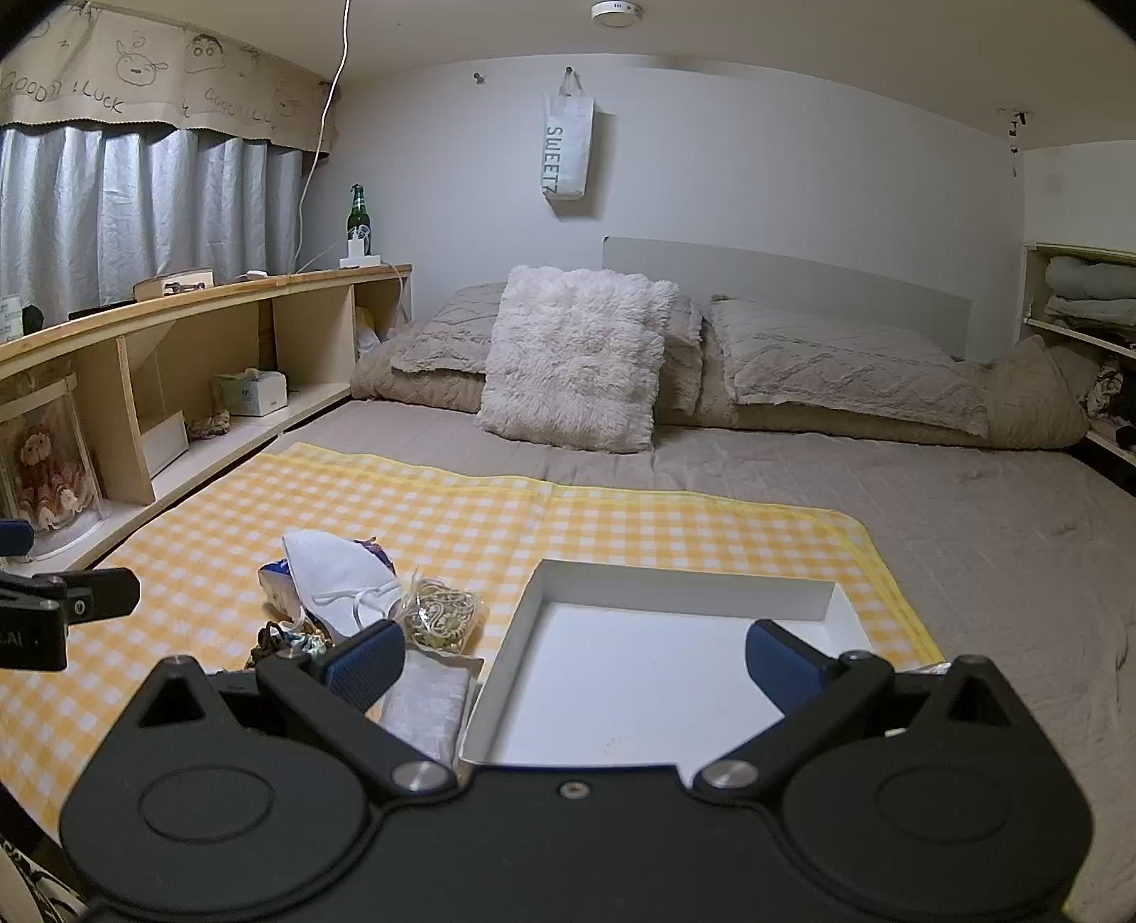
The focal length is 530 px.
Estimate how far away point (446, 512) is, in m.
0.734
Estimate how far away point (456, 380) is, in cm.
113.4
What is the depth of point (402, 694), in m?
0.377
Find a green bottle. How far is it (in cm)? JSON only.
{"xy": [358, 216], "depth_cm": 130.2}
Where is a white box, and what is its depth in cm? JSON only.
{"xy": [638, 681], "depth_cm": 44.4}
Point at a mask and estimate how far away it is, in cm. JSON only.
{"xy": [334, 575], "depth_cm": 46.5}
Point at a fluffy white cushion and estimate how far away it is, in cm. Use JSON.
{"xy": [576, 361], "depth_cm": 97.9}
